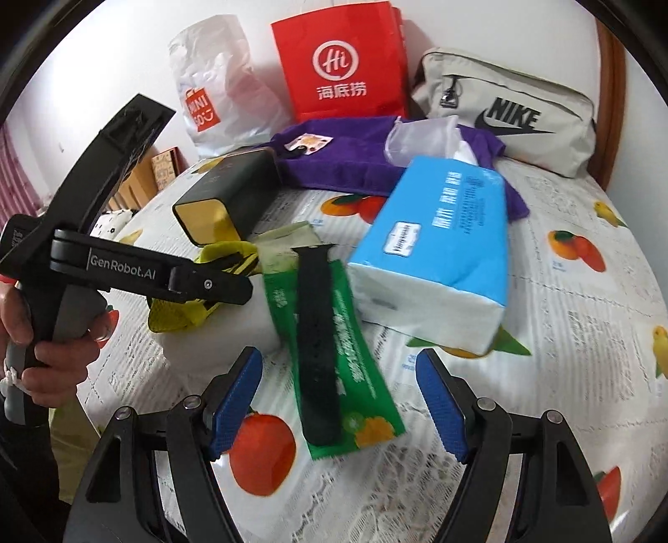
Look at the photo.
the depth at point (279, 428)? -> 133 mm
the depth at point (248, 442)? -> 128 mm
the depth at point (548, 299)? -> 157 mm
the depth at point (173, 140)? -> 675 mm
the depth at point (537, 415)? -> 107 mm
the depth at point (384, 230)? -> 147 mm
